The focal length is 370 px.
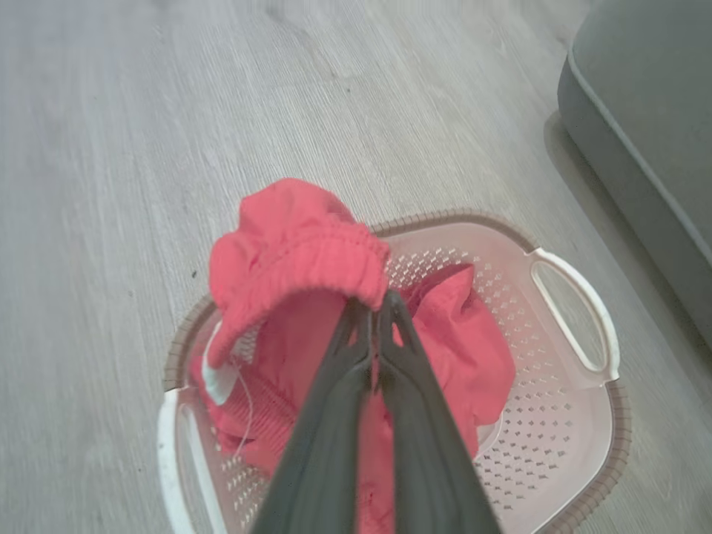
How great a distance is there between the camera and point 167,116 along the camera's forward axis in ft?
1.606

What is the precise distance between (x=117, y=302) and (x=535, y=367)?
42.8 centimetres

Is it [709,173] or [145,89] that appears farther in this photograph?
[145,89]

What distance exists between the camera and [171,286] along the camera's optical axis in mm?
409

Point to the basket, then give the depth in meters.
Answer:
(559, 438), 0.292 meters

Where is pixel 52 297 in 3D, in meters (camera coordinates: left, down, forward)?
(0.312, 0.031, 0.389)

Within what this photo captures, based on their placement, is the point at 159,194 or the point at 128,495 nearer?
the point at 128,495

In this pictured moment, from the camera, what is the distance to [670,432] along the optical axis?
417 millimetres

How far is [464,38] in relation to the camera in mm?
653

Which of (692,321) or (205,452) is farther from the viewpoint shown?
(692,321)

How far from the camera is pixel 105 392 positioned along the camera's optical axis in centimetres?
36.3

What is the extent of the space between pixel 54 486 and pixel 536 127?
0.759 m

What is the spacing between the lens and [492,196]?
51.8 cm

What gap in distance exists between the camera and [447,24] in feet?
2.170

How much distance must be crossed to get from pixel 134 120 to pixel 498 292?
496 millimetres

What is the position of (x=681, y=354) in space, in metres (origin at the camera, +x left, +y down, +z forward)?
(-0.449, 0.123, 0.459)

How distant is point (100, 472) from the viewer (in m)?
0.339

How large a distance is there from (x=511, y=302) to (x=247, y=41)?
1.797 feet

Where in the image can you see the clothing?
[296, 249]
